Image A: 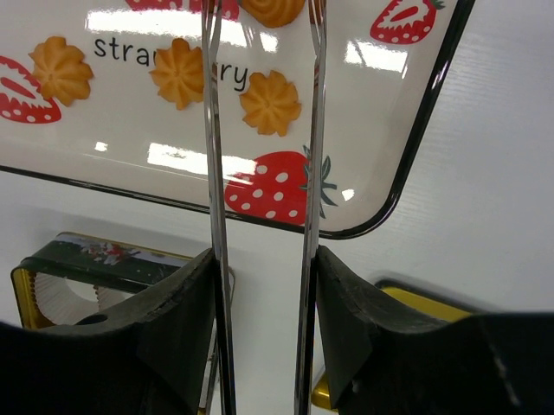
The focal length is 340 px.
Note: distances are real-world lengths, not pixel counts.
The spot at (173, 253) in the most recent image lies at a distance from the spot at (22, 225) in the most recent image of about 5.5 inches.
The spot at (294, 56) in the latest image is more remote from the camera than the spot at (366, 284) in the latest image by 5.0 inches.
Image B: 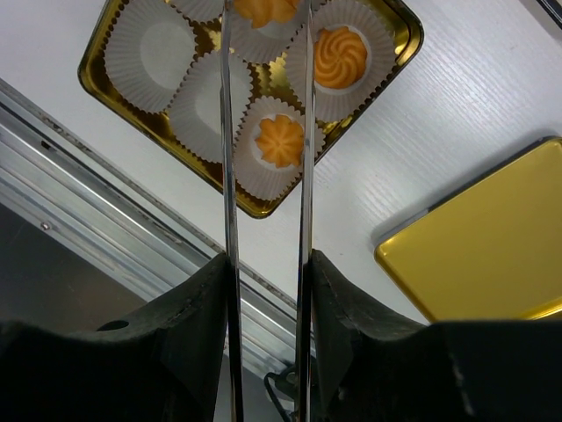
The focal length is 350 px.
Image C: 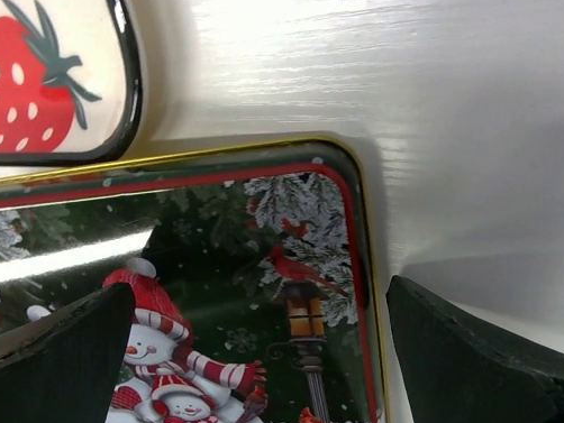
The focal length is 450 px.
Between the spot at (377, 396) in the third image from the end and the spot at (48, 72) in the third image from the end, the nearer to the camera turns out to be the spot at (377, 396) in the third image from the end.
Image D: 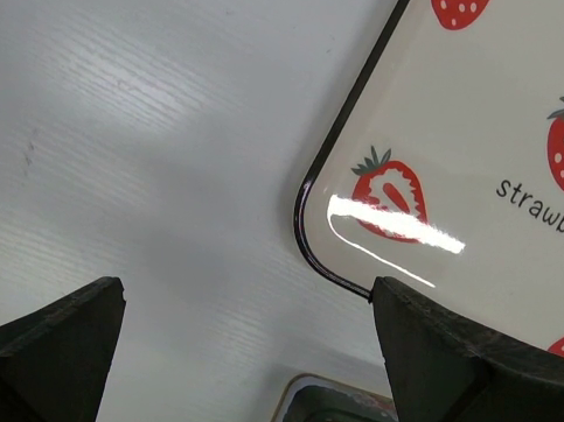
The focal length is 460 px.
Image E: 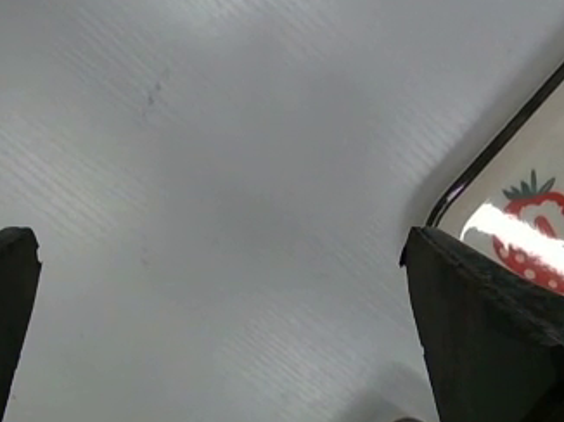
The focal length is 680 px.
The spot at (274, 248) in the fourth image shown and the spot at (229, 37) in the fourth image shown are 4.9 inches apart.
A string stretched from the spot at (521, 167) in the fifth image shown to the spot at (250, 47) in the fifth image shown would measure 6.0 inches.
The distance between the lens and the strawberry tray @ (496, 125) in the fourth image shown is 11.6 inches.
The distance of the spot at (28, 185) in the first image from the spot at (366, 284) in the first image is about 12.1 inches.
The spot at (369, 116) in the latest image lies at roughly 13.5 inches from the camera.
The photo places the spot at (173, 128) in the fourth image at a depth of 10.2 inches.
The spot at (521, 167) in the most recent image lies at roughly 13.9 inches from the camera.
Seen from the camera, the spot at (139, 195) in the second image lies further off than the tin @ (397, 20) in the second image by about 5.5 inches.
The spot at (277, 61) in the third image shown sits 5.1 inches from the camera.
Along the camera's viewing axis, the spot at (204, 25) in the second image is 9.1 inches out.
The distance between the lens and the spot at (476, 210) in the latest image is 14.0 inches.
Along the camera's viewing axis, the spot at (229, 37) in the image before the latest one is 10.1 inches out.
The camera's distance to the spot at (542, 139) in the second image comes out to 10.1 inches.
